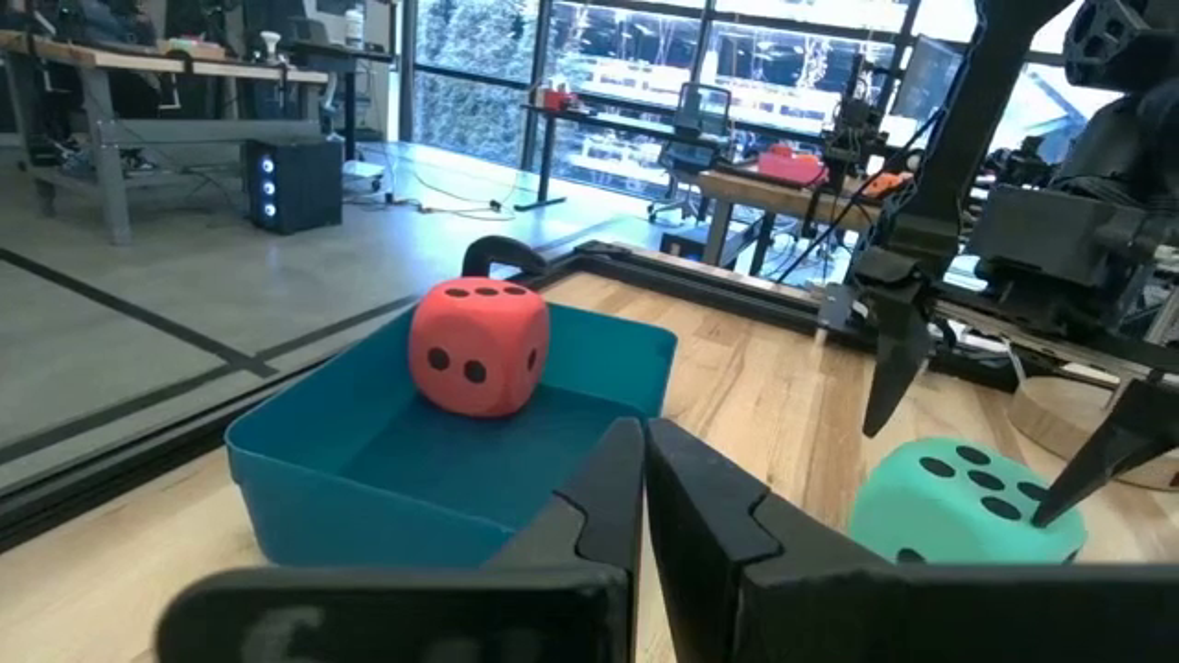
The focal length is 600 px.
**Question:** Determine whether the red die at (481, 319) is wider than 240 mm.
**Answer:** No

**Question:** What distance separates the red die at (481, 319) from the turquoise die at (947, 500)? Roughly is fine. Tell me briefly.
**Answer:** Around 281 mm, point to point.

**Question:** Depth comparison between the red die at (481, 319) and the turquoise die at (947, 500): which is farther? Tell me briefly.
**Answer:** The red die, I'd say.

